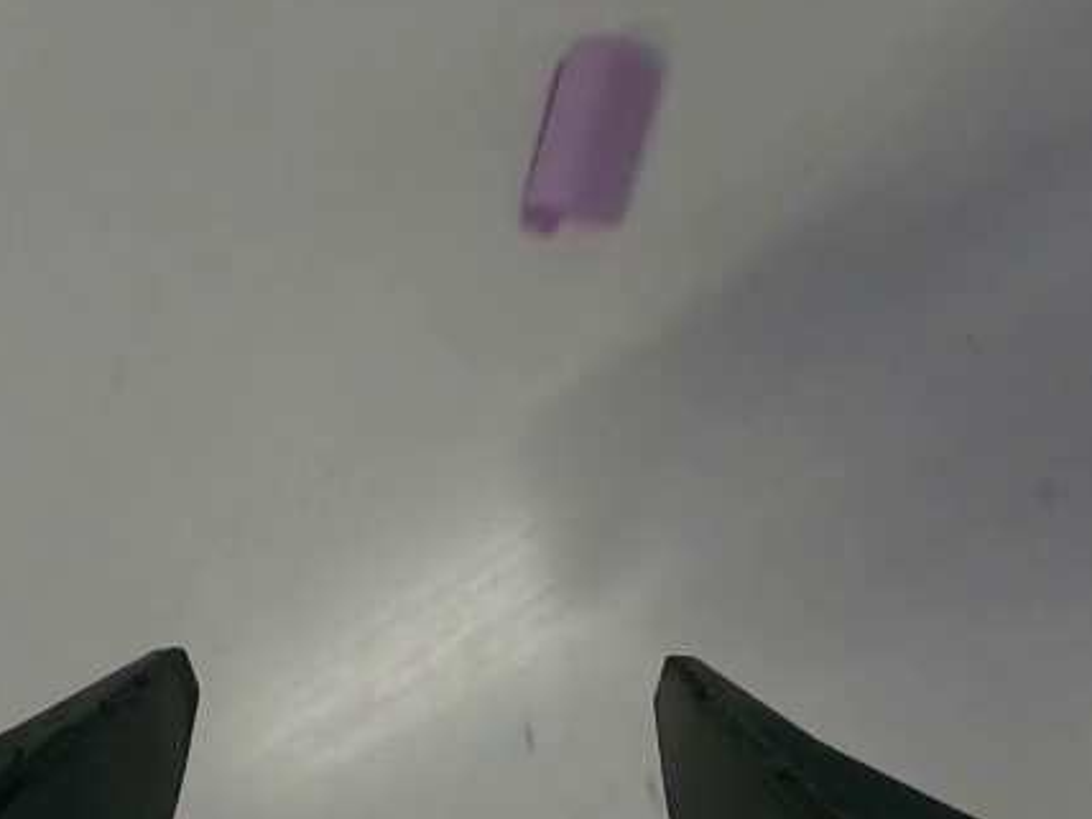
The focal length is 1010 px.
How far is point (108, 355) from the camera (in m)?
0.306
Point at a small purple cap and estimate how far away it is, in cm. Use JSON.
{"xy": [603, 88], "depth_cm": 25.0}
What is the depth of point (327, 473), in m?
0.290
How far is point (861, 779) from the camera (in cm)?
9.6
